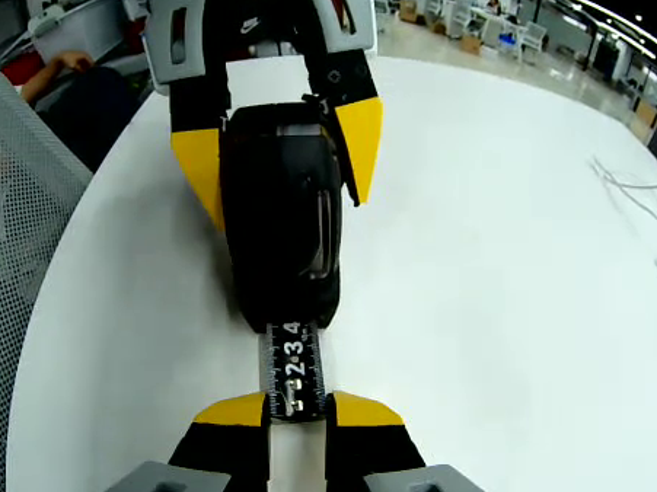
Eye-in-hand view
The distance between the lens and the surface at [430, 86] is 355 millimeters.
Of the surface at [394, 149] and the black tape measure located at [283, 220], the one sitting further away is the surface at [394, 149].
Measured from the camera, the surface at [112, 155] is 241 millimeters away.
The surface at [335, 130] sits 121 millimeters from the camera.
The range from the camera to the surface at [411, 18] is 3613 millimeters.
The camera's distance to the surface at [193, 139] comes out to 111 millimeters.
